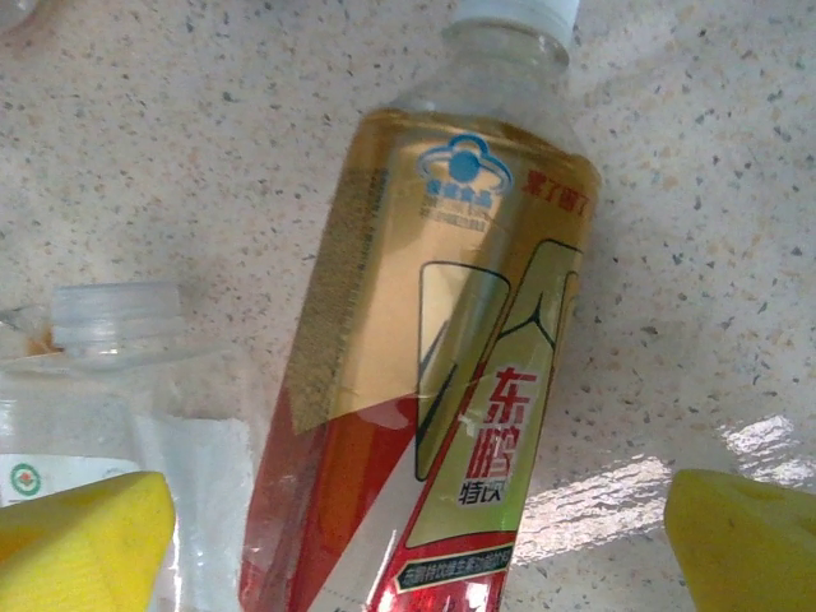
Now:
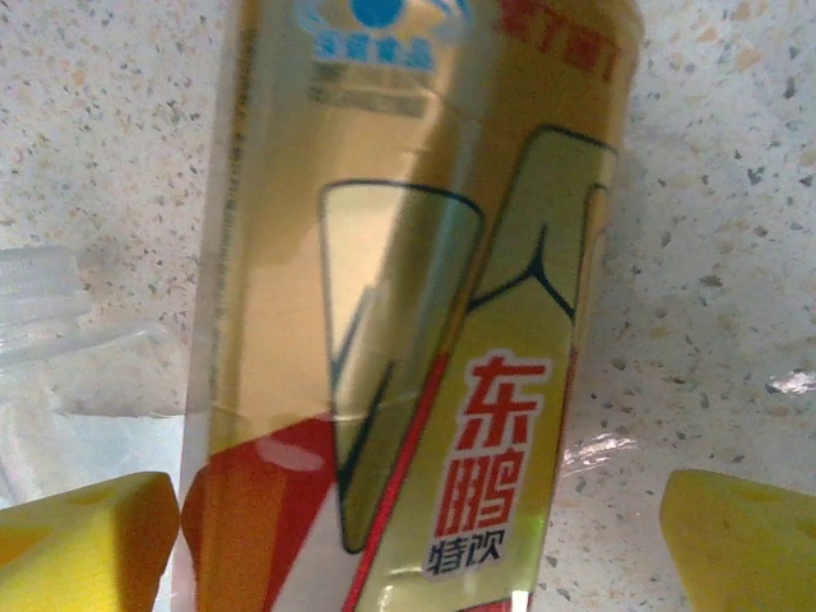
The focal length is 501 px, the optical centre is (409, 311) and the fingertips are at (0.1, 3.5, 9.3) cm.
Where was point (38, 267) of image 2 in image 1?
[159, 296]
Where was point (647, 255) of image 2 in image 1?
[605, 310]
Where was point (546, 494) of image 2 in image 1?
[530, 460]
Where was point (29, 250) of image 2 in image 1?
[153, 284]
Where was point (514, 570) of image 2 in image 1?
[508, 511]
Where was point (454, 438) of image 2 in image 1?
[483, 415]
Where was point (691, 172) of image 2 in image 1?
[635, 254]
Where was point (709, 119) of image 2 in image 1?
[646, 219]
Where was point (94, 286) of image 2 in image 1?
[183, 313]
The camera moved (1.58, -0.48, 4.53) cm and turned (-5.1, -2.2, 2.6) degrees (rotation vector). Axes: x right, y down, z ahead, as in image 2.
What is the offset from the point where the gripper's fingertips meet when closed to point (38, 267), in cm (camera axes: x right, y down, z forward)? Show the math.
In image 1: (159, 296)
Lens distortion: small
Without the rotation = (159, 296) rotated by (5.1, 2.2, -2.6) degrees = (180, 263)
Parallax in x = 180 - 38 = 142 px
Pixels from centre = 180 - 409 = -229 px
Depth = (focal length × move right - pixels from centre × move ahead) / parallax = (501 × 1.58 - (-229) × 4.53) / 142 = (791.58 - (-1037.37)) / 142 = 1828.95 / 142 = 12.9 cm
Right of the camera ≈ -9.7 cm
Down from the camera ≈ -1.2 cm
From the fingertips = (right, down, depth) - fingertips = (-9.7, -1.2, 12.9) - (0.1, 3.5, 9.3) = (-9.8, -4.7, 3.6) cm
If I closed now, would that point be between the fingertips? no
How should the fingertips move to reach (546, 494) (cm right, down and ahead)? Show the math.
In image 1: (530, 460)
Lens distortion: small
Without the rotation = (530, 460) rotated by (5.1, 2.2, -2.6) degrees = (553, 408)
Parallax in y = 408 - 494 = -86 px
Pixels from centre = 408 - 311 = 97 px
Depth = (focal length × move down - pixels from centre × move ahead) / parallax = (501 × (-0.48) - 97 × 4.53) / (-86) = (-240.48 - 439.41) / (-86) = -679.89 / (-86) = 7.9 cm
Right of the camera = (x - centre x) × depth / focal length = (546 - 409) × 7.9 / 501 = 2.2 cm
Down from the camera = (y - centre y) × depth / focal length = (494 - 311) × 7.9 / 501 = 2.9 cm
From the fingertips = (right, down, depth) - fingertips = (2.2, 2.9, 7.9) - (0.1, 3.5, 9.3) = (2.1, -0.6, -1.4) cm
If I closed now, would that point be between the fingertips? maybe
